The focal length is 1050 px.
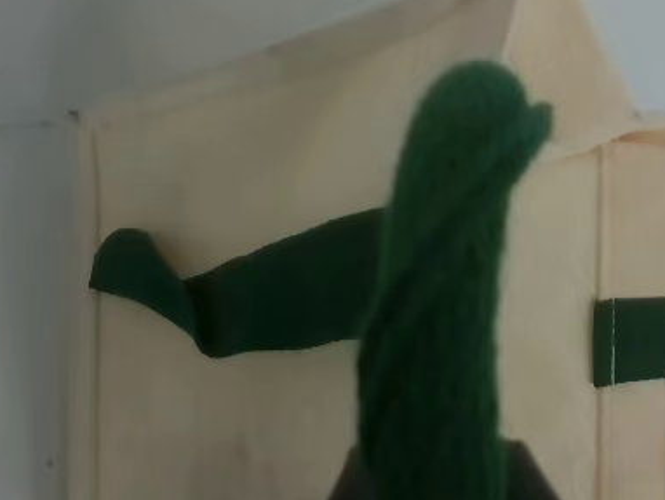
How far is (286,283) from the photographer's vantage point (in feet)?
1.201

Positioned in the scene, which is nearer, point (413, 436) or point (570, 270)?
point (413, 436)

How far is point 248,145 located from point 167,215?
0.141 feet

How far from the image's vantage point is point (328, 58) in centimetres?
40.9

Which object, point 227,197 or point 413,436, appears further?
point 227,197

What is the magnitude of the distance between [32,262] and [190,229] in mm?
69

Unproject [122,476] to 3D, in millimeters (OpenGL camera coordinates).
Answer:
(-81, -88, -417)

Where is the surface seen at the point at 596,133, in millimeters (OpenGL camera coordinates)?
(110, 49, -436)

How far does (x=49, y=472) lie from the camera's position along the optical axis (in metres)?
0.424

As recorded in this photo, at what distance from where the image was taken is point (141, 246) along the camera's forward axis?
41.8 centimetres

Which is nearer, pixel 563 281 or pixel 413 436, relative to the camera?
pixel 413 436

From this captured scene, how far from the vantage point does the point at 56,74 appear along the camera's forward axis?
1.490 ft

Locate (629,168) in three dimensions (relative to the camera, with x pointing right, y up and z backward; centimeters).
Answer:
(12.8, 3.5, -45.0)

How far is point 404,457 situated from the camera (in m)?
0.099

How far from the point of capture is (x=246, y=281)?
1.236ft

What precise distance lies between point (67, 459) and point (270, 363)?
9.2 cm

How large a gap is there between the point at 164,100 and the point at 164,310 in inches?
3.56

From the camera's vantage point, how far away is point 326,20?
0.472 metres

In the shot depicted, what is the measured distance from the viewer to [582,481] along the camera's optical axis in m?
0.428

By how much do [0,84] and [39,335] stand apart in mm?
106
